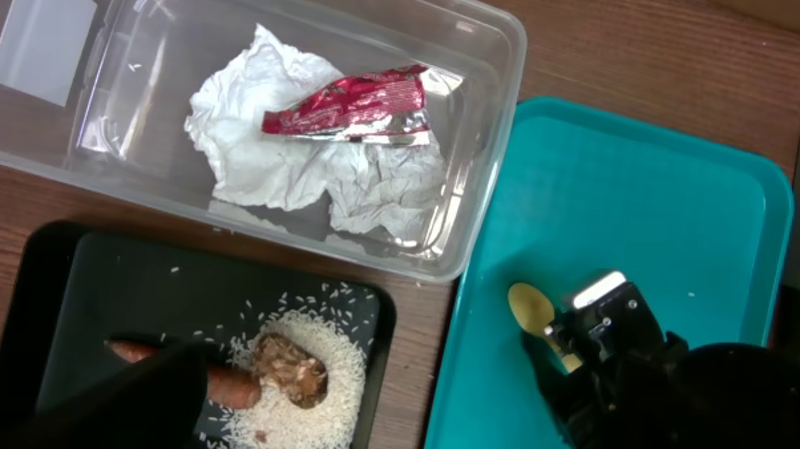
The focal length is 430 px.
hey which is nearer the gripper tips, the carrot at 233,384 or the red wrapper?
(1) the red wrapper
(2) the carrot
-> 1
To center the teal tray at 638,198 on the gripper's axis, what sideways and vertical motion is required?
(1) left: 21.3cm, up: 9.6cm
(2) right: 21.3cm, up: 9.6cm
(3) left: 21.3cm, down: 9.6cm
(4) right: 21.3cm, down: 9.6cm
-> 4
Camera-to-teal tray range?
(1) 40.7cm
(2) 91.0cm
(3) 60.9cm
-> 1
